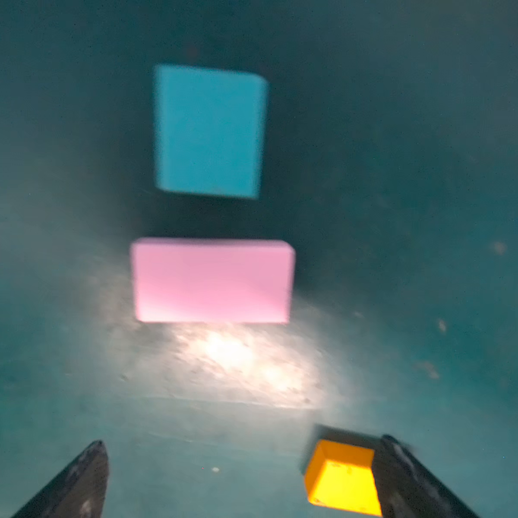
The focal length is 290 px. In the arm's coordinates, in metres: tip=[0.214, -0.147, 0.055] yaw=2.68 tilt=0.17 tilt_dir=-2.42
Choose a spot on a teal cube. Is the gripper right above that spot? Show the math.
Teal cube: pixel (209, 103)
Spot straight below the gripper: (229, 367)
Gap right in the picture: about -0.006 m
Gap up in the picture: about 0.098 m
Picture right, in the arm's axes = (cos(yaw), sin(yaw)) = (cos(2.68), sin(2.68)) = (-0.895, 0.445)
Picture up, in the arm's axes = (-sin(yaw), cos(yaw)) = (-0.445, -0.895)
Move = gap right * picture right + gap up * picture up = -0.006 * (-0.895, 0.445) + 0.098 * (-0.445, -0.895) = (-0.038, -0.090) m
New position = tip + move = (0.214, -0.147) + (-0.038, -0.090) = (0.176, -0.237) m
Distance to move = sqrt((-0.038)^2 + (-0.090)^2) = 0.098 m
Lined up (within 0.02 m)? 0.098 >= 0.02, so no
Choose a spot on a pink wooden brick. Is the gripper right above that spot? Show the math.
Pink wooden brick: pixel (197, 279)
Spot straight below the gripper: (229, 367)
Gap right in the picture: about -0.012 m
Gap up in the picture: about 0.045 m
Picture right, in the arm's axes = (cos(yaw), sin(yaw)) = (cos(2.68), sin(2.68)) = (-0.895, 0.445)
Picture up, in the arm's axes = (-sin(yaw), cos(yaw)) = (-0.445, -0.895)
Move = gap right * picture right + gap up * picture up = -0.012 * (-0.895, 0.445) + 0.045 * (-0.445, -0.895) = (-0.009, -0.046) m
New position = tip + move = (0.214, -0.147) + (-0.009, -0.046) = (0.205, -0.193) m
Distance to move = sqrt((-0.009)^2 + (-0.046)^2) = 0.047 m
Lined up (within 0.02 m)? 0.047 >= 0.02, so no
